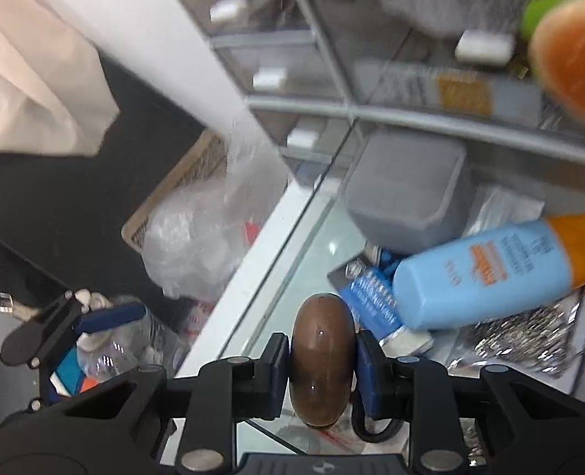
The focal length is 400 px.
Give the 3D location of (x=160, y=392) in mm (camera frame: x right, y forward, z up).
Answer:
(-29, 81, -33)

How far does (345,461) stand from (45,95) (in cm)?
72.0

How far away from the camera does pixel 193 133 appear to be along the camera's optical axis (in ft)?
2.423

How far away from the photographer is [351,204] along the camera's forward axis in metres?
0.248

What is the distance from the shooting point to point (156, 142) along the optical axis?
0.710m

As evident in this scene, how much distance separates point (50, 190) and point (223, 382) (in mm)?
653

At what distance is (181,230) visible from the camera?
567 mm

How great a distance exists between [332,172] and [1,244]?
555mm

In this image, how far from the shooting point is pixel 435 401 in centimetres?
7.2

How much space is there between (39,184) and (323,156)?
0.543 metres

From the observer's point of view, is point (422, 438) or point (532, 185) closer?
point (422, 438)

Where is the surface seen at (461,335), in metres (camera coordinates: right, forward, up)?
(0.101, 0.225, -0.059)

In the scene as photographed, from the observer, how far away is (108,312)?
1.088 ft

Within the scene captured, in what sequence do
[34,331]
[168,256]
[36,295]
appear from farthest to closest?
[36,295]
[168,256]
[34,331]

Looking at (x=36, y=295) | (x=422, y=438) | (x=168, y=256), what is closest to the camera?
(x=422, y=438)

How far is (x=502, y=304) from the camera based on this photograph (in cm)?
20.5

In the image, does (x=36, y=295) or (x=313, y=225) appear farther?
(x=36, y=295)

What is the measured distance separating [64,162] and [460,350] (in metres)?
0.662

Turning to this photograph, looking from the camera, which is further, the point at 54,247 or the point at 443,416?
the point at 54,247

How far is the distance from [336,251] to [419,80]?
0.173 meters

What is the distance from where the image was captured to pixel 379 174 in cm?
24.6

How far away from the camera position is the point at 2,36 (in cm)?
49.7

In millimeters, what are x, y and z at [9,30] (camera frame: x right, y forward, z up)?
(-503, 515, 359)
